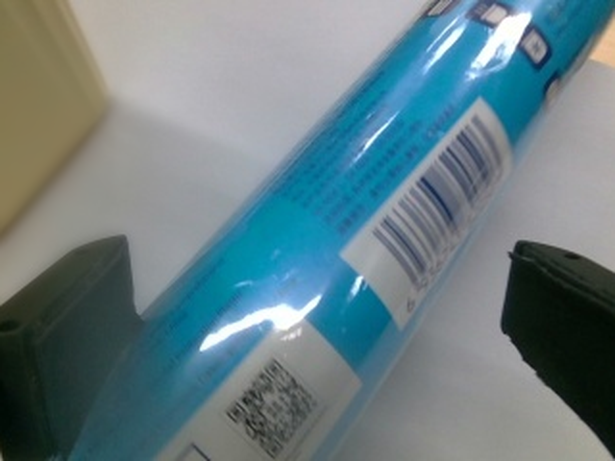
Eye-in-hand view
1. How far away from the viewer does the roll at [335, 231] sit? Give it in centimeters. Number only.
8.4
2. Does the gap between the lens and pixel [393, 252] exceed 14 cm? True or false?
False
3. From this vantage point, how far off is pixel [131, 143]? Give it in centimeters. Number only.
16.5
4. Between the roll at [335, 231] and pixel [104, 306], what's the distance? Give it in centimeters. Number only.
4.6
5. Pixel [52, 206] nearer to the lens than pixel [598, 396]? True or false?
False
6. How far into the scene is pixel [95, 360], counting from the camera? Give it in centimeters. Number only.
7.2
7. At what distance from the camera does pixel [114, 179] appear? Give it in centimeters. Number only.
15.8
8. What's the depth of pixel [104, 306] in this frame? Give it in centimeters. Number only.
7.4
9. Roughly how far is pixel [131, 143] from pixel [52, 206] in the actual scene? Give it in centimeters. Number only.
3.9
